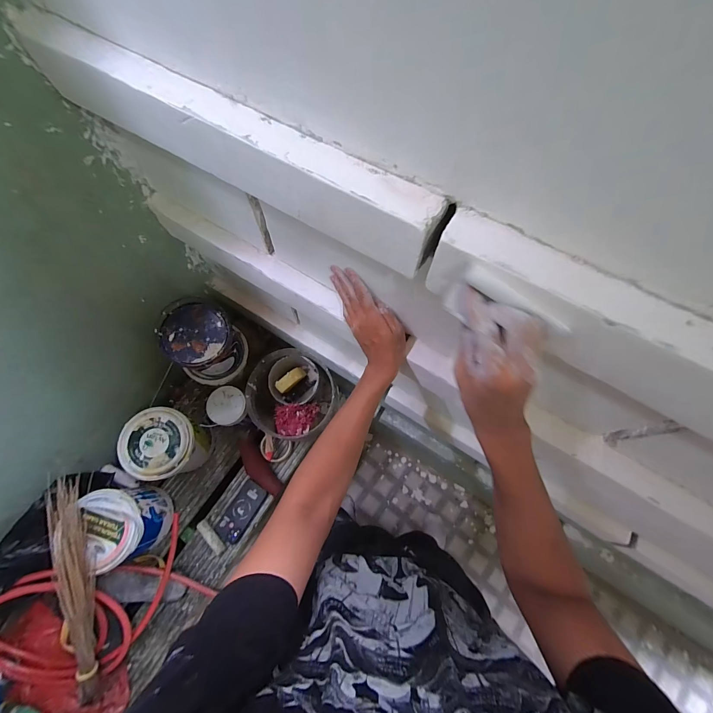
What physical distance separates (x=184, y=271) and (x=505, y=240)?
0.807 m

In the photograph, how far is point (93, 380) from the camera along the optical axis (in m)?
0.797

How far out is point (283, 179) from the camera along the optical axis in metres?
0.334

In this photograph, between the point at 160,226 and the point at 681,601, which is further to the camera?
the point at 681,601

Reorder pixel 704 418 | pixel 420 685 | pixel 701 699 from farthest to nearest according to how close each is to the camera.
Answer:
pixel 701 699
pixel 704 418
pixel 420 685

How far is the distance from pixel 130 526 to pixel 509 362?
0.901 metres

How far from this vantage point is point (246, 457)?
3.225 feet

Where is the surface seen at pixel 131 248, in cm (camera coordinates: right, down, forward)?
(-47.8, -22.9, 68.2)

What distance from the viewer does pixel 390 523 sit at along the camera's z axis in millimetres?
1426

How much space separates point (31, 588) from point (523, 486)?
110.9 cm

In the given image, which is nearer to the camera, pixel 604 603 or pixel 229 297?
pixel 229 297

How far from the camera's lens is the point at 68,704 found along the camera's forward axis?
2.388 feet

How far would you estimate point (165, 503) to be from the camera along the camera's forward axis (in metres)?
0.914

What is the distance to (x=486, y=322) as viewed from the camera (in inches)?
11.01

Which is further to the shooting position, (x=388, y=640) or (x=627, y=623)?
(x=627, y=623)

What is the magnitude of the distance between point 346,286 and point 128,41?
1.218 ft

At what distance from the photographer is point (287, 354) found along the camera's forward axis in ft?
2.966

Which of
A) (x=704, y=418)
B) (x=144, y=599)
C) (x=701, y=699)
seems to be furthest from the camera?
(x=701, y=699)

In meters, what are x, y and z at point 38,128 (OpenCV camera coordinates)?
(-0.460, -0.329, 0.463)

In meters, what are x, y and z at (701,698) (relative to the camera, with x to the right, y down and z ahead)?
(1.281, 1.273, 1.192)

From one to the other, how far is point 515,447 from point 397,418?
738 mm

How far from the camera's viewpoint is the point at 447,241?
280 millimetres

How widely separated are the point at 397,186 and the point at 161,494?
41.00 inches
